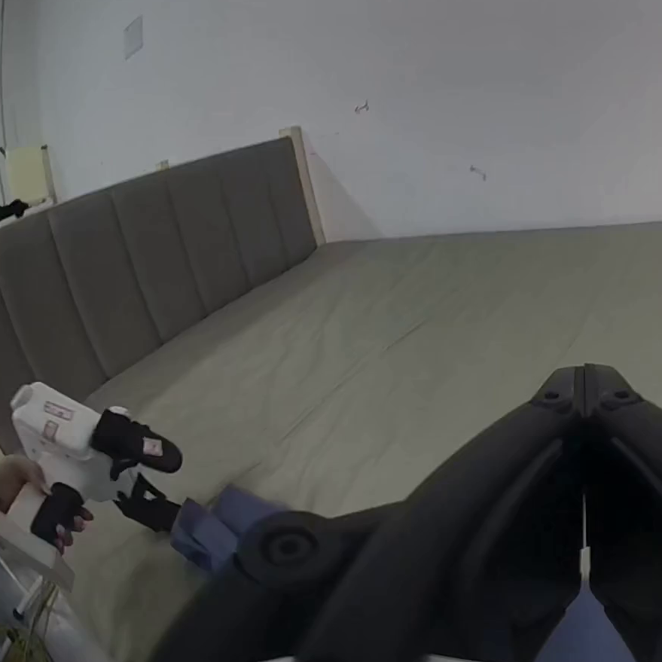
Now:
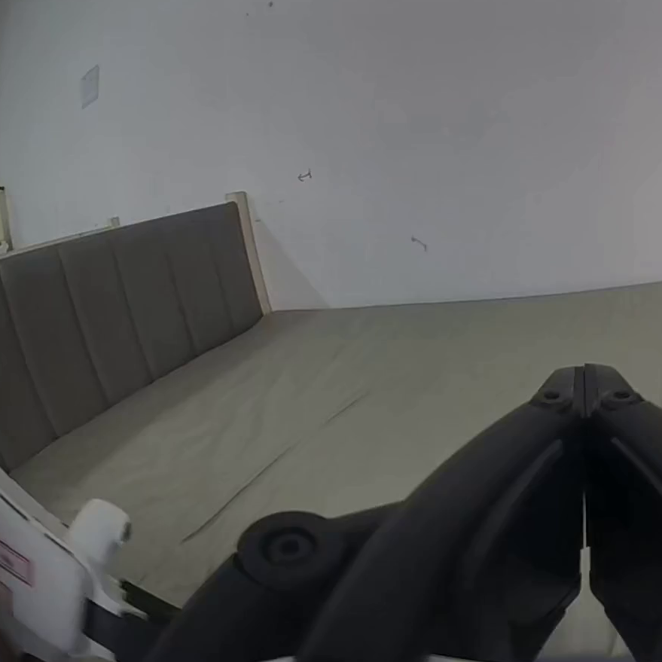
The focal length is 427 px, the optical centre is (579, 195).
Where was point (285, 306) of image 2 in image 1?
[339, 237]
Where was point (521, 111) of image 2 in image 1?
[583, 42]
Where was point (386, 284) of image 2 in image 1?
[443, 214]
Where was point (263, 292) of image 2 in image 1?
[318, 224]
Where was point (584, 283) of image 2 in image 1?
[641, 216]
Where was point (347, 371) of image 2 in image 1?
[407, 298]
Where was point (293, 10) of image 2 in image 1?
out of view
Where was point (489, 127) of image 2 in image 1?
[551, 57]
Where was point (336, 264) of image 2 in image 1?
[392, 195]
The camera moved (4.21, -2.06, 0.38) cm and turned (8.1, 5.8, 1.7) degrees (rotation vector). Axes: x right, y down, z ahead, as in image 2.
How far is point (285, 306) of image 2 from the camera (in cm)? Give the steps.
Same point in image 1: (339, 237)
Lens distortion: too large to triangulate
Depth ≈ 111.6 cm
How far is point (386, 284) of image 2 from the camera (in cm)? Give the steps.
Same point in image 1: (443, 214)
Lens distortion: too large to triangulate
Depth ≈ 110.3 cm
